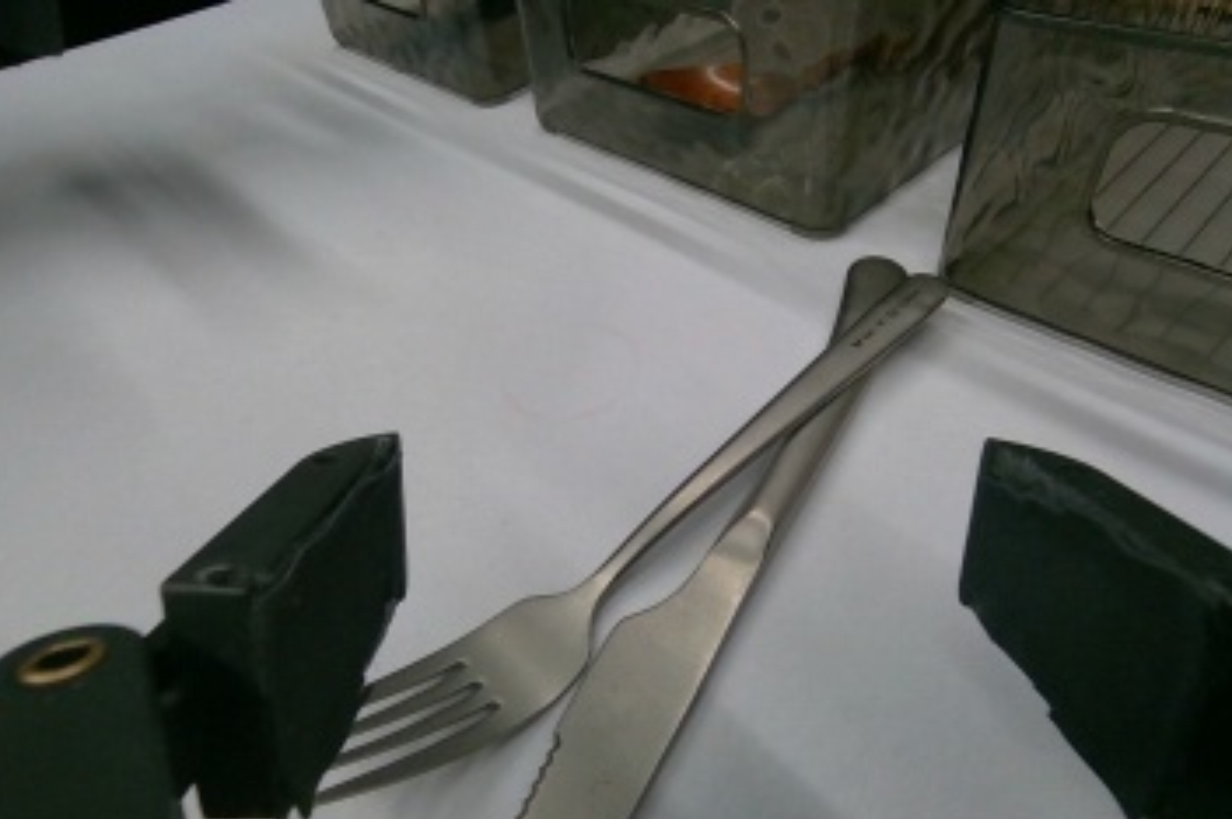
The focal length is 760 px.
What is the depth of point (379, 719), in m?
0.146
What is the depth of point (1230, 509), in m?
0.158
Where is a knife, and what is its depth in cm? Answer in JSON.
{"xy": [628, 712], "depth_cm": 14.2}
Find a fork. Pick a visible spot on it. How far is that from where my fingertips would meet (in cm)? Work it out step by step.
Where the fingertips would meet: pixel (668, 464), depth ≈ 11.2 cm
Fork: pixel (470, 691), depth ≈ 14.7 cm
Ahead = object depth - fingertip depth = 14.7 - 11.2 = 3.5 cm
Right of the fingertips ≈ -3.5 cm
Down from the fingertips ≈ 4.6 cm
Distance = √(ahead² + right² + down²) = √(3.5² + (-3.5)² + 4.6²) = 6.8 cm
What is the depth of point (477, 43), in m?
0.326
